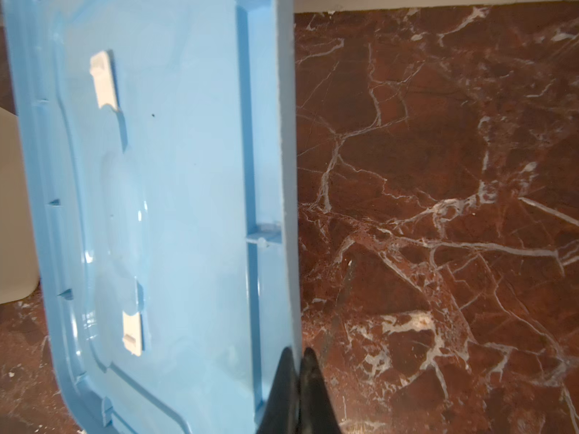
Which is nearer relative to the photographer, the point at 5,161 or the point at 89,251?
the point at 89,251

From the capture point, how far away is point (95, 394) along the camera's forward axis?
0.20 metres

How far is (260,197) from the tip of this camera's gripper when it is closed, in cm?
5.9

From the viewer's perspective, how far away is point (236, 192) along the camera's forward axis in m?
0.10

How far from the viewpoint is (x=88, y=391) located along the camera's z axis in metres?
0.20

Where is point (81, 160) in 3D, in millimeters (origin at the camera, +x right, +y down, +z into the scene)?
(-138, -35, 165)

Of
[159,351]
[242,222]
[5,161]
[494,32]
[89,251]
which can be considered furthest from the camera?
[494,32]

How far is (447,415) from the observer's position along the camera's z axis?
9.03 inches

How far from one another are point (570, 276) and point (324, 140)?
0.27 meters

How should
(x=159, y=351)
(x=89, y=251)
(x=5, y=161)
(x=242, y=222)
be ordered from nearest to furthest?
(x=242, y=222)
(x=159, y=351)
(x=89, y=251)
(x=5, y=161)

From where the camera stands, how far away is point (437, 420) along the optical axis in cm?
23.0

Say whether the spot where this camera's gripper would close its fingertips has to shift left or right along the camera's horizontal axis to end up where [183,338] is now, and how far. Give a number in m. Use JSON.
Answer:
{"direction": "left", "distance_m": 0.059}

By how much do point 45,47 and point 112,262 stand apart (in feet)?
0.45

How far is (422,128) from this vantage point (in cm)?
26.4

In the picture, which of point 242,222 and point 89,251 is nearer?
point 242,222

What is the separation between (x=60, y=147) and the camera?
17.3 cm

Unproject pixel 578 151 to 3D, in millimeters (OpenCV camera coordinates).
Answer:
(295, -63, 244)

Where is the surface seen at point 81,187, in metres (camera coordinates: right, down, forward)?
(-0.140, -0.019, 0.169)

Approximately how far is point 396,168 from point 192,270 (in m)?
0.23

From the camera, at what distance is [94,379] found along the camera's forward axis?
20.0 cm

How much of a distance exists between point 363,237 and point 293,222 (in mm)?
196

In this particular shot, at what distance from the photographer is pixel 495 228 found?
0.24 m

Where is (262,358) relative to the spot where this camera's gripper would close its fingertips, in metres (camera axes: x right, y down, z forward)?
(-0.013, 0.008, 0.014)

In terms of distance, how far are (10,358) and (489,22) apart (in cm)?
65.0

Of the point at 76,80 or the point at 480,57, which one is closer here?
the point at 76,80

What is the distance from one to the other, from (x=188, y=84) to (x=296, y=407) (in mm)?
122

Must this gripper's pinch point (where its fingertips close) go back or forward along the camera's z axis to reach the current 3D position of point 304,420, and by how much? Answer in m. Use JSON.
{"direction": "back", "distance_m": 0.032}
